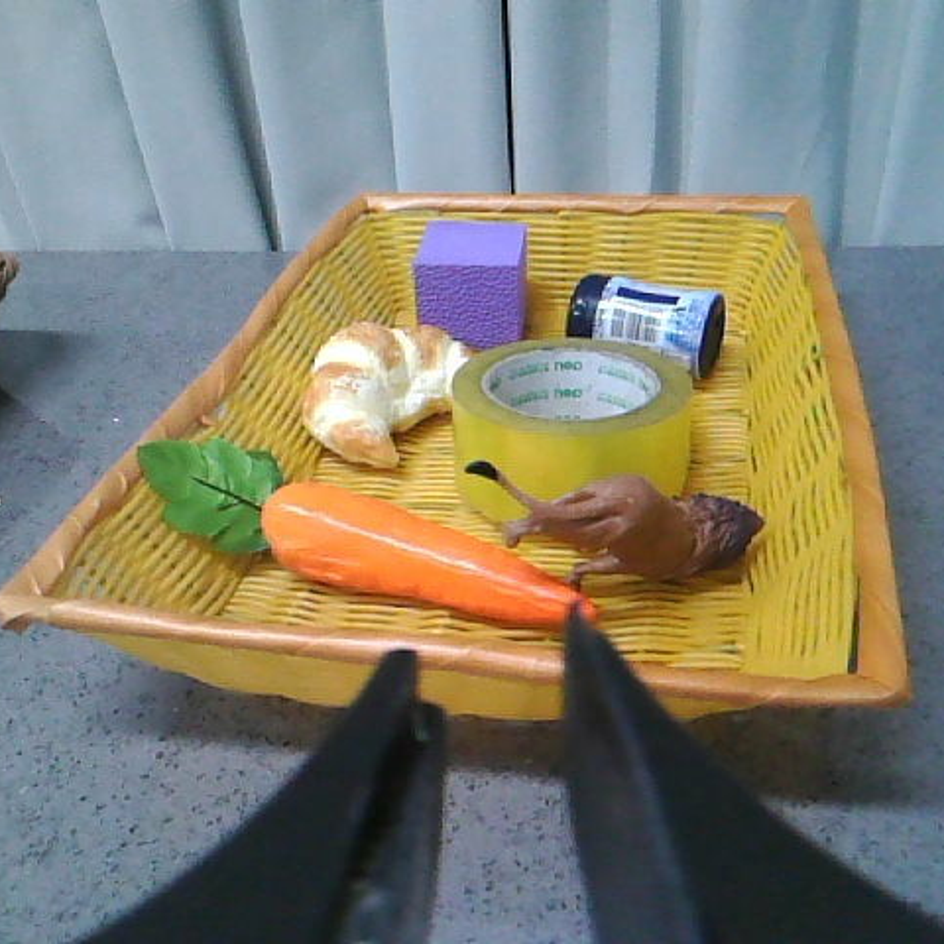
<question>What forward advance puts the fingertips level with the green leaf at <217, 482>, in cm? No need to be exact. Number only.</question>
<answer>28</answer>
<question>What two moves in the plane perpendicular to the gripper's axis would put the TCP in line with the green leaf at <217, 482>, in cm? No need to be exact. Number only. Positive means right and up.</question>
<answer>(-12, -9)</answer>
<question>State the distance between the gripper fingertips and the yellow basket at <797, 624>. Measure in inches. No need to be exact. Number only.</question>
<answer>10</answer>
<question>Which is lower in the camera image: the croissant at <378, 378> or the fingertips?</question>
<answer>the fingertips</answer>
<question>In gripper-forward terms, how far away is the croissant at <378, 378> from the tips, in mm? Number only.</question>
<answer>369</answer>
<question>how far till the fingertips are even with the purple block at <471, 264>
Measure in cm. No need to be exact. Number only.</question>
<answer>44</answer>
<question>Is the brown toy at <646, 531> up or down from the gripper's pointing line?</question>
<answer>down</answer>
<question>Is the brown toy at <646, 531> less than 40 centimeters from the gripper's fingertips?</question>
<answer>yes</answer>
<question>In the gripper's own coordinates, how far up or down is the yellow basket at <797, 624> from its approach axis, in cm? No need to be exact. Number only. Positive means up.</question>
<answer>-10</answer>
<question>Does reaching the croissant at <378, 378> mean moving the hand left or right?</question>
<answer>left</answer>
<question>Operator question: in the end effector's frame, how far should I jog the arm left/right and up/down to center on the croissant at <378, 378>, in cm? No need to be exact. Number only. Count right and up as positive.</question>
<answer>(-6, -7)</answer>
